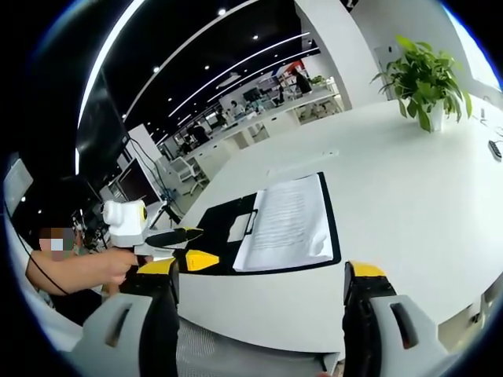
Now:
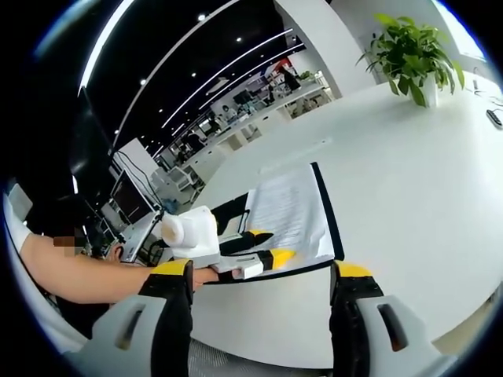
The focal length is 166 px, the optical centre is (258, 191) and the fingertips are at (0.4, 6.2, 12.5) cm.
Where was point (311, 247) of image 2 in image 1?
[313, 247]
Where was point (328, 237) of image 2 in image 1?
[328, 240]
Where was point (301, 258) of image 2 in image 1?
[302, 256]
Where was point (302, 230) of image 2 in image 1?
[305, 232]
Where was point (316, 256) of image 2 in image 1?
[316, 256]
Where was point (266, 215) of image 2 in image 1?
[273, 216]
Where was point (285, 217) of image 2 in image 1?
[291, 219]
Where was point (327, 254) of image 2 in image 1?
[326, 255]
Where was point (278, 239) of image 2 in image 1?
[283, 239]
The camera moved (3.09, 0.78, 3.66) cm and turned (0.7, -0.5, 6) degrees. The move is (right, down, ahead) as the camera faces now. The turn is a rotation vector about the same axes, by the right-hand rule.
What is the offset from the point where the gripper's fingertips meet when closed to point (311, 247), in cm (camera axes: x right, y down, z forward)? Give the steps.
Same point in image 1: (313, 247)
Lens distortion: too large to triangulate
Depth: about 24.6 cm
Right of the camera: about 8.5 cm
Down from the camera: about 8.9 cm
Offset = (right, down, depth) - fingertips = (8.5, 8.9, 24.6) - (0.4, 6.2, 12.5) = (8.1, 2.7, 12.1) cm
Between the fingers? no
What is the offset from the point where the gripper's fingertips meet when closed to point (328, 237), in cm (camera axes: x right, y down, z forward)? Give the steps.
Same point in image 1: (328, 240)
Lens distortion: small
Without the rotation = (328, 240) rotated by (-0.7, 0.5, -6) degrees = (335, 235)
Parallax in x = 335 - 328 = 7 px, too small to triangulate
Depth: about 24.4 cm
Right of the camera: about 11.3 cm
Down from the camera: about 7.4 cm
Offset = (right, down, depth) - fingertips = (11.3, 7.4, 24.4) - (0.4, 6.2, 12.5) = (10.9, 1.2, 11.9) cm
Between the fingers? no
